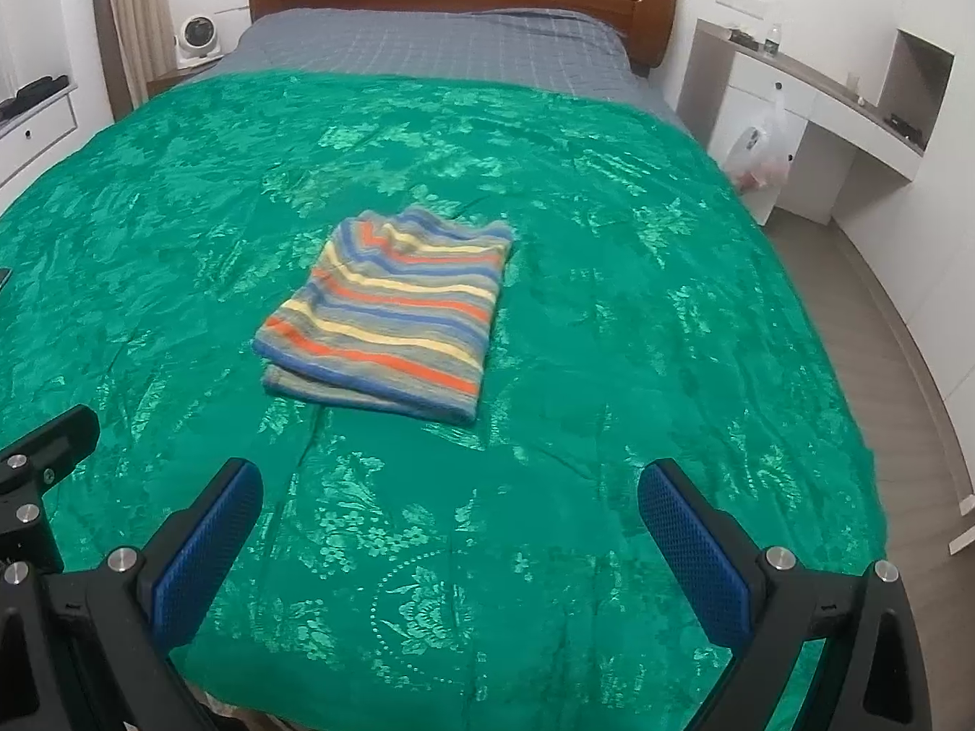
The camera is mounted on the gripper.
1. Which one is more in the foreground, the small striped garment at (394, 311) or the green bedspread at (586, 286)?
The small striped garment
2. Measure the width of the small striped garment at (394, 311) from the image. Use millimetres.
182 millimetres
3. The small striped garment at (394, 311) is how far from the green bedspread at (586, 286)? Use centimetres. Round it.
22 centimetres
